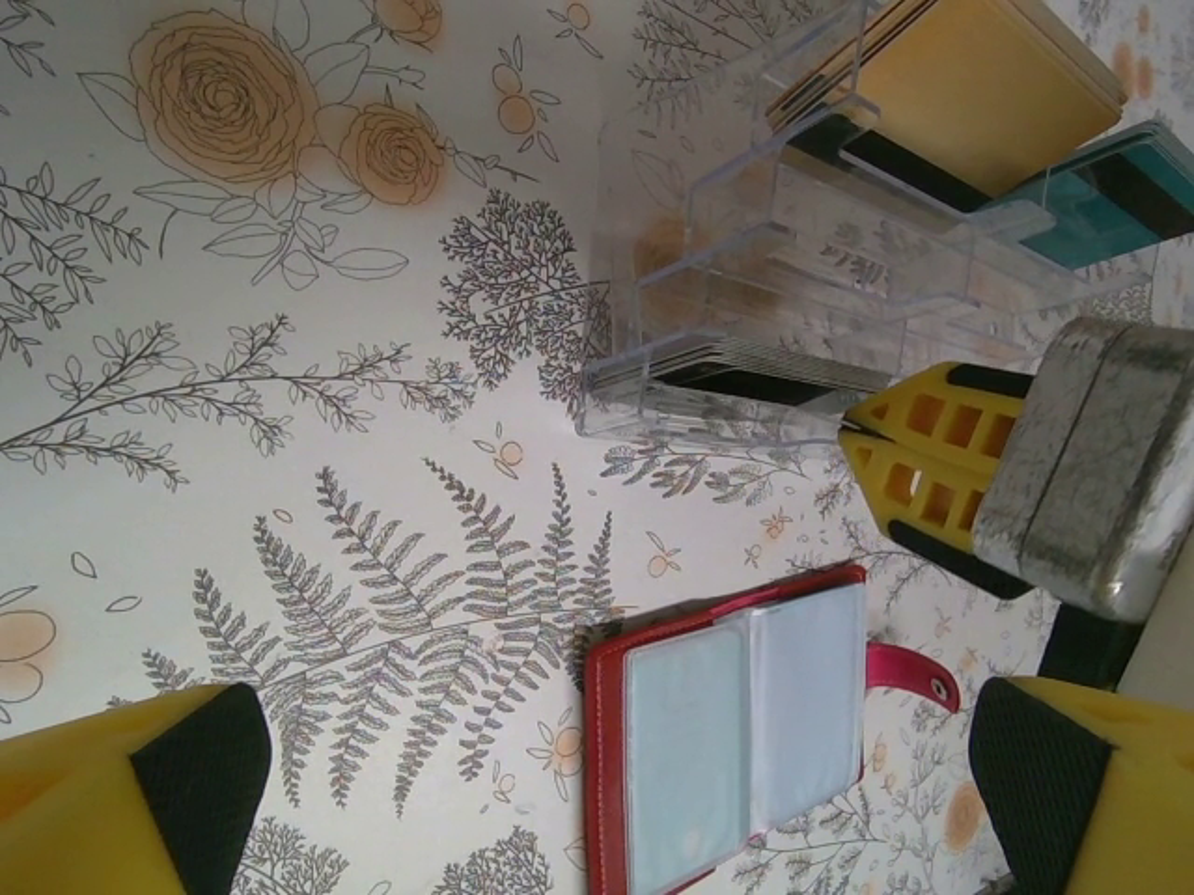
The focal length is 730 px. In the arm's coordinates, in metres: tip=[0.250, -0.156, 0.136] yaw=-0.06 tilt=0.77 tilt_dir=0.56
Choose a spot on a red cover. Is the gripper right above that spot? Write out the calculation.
Red cover: pixel (892, 666)
Spot straight below the gripper: (325, 568)
Error right in the picture ≈ 0.252 m
Error up in the picture ≈ -0.079 m
Picture right, in the arm's axes = (cos(yaw), sin(yaw)) = (cos(-0.06), sin(-0.06)) = (0.998, -0.060)
Picture up, in the arm's axes = (-sin(yaw), cos(yaw)) = (0.060, 0.998)
Move = error right * picture right + error up * picture up = 0.252 * (0.998, -0.060) + (-0.079) * (0.060, 0.998) = (0.247, -0.094) m
New position = tip + move = (0.250, -0.156) + (0.247, -0.094) = (0.497, -0.250) m
Distance to move = sqrt(0.247^2 + (-0.094)^2) = 0.264 m
Lined up (within 0.02 m)? 0.264 >= 0.02, so no
